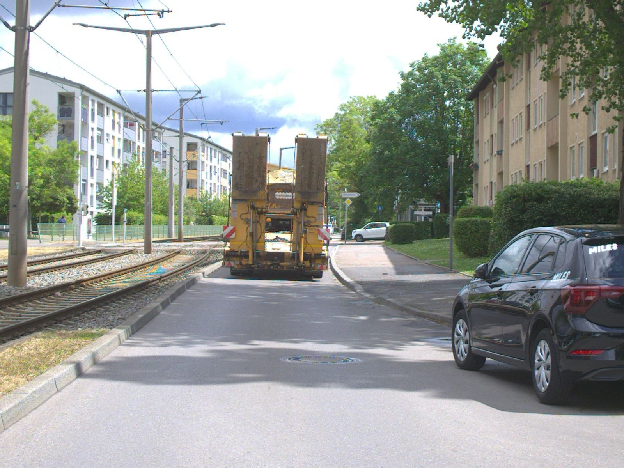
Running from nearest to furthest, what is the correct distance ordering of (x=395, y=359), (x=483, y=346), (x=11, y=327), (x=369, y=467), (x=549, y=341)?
(x=369, y=467)
(x=549, y=341)
(x=483, y=346)
(x=395, y=359)
(x=11, y=327)

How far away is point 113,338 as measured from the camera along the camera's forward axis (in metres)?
15.2

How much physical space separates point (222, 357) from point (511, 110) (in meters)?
59.2

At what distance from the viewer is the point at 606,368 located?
400 inches

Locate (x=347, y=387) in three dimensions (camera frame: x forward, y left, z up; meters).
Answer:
(11.94, -0.32, -1.36)

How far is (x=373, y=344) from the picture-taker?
16155 millimetres

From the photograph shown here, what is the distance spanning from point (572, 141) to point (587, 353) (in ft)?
130

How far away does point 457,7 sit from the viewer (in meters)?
25.3

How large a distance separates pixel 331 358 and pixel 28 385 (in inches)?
167

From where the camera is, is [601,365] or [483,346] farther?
[483,346]

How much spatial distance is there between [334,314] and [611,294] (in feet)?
36.3

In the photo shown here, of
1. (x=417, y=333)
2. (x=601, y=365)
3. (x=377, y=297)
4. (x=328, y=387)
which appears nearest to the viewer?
(x=601, y=365)

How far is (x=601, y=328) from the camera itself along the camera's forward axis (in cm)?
1022

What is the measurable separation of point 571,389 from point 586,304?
2.21 feet

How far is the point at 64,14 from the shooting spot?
2816 centimetres

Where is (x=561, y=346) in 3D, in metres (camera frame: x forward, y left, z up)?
(10.46, -1.94, -0.87)

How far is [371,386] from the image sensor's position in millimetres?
12074

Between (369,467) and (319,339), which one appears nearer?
(369,467)

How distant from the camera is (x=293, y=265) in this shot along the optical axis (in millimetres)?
31860

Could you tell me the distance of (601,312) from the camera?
10.3 m

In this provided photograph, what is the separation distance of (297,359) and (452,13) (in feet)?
42.4

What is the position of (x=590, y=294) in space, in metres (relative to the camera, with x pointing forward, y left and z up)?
(10.46, -2.17, -0.47)

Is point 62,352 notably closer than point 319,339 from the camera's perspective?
Yes
